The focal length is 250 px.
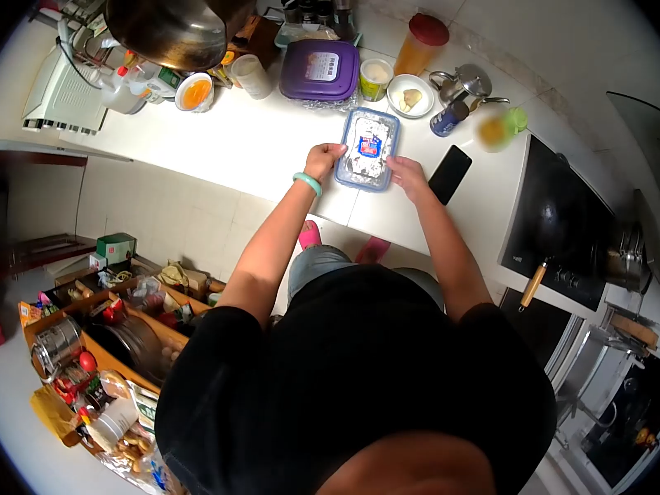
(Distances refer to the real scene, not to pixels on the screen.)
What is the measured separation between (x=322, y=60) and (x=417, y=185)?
363 mm

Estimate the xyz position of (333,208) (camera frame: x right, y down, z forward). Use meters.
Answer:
(0.009, -0.098, 0.632)

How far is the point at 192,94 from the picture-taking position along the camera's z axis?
1.753 feet

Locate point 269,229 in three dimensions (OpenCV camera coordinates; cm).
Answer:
(-10.0, -3.1, 41.1)

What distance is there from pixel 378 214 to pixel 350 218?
7.1cm

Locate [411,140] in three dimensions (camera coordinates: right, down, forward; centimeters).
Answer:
(22.4, -29.5, 62.6)

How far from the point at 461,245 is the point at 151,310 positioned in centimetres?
124.3

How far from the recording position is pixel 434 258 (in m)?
0.448

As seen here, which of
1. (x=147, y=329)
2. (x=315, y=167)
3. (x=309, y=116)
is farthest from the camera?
(x=147, y=329)

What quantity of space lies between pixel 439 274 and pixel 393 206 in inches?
9.69

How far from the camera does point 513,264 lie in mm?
634

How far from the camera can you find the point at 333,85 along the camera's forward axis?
0.482 m

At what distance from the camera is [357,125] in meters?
0.533

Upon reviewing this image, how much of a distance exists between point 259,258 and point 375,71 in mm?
505

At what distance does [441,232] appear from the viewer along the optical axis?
441 millimetres

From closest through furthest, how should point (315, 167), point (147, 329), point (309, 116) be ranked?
1. point (315, 167)
2. point (309, 116)
3. point (147, 329)

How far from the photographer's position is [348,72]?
1.563 ft

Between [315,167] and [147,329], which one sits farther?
[147,329]

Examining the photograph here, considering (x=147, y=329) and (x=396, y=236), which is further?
(x=147, y=329)

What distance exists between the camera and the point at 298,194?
45.0 cm

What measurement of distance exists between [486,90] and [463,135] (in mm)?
220

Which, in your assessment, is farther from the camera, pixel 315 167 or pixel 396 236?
pixel 396 236

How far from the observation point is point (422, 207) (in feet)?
1.585
